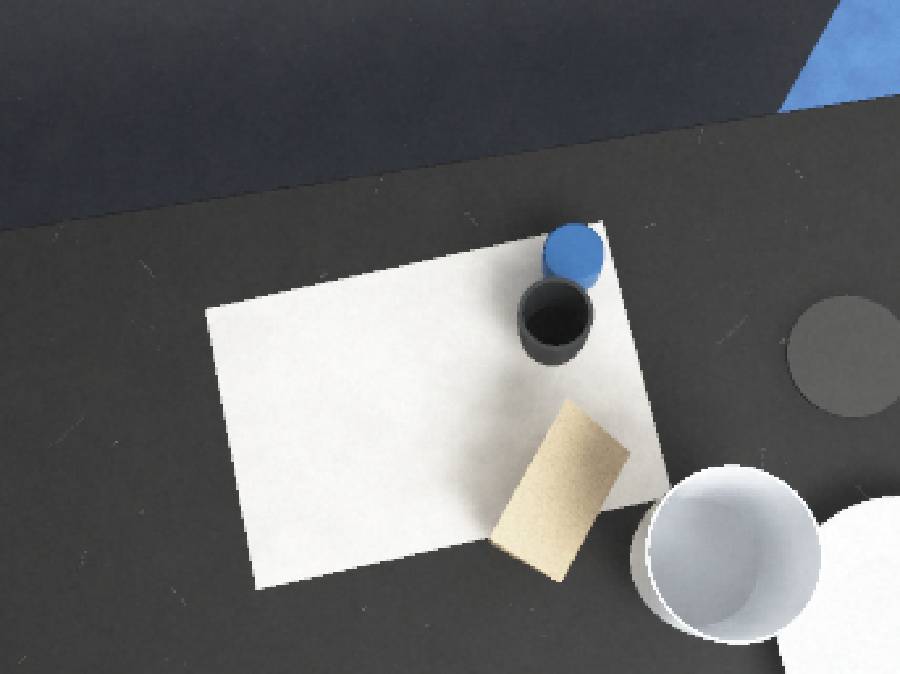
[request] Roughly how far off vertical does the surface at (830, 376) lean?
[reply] 90°
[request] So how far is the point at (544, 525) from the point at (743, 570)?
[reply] 145 millimeters
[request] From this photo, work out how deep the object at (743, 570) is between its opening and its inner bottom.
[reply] 134 millimeters
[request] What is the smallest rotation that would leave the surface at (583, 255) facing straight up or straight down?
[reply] 1°
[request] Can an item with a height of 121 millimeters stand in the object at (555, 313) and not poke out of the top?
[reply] nope
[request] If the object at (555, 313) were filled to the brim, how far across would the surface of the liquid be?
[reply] 44 millimeters
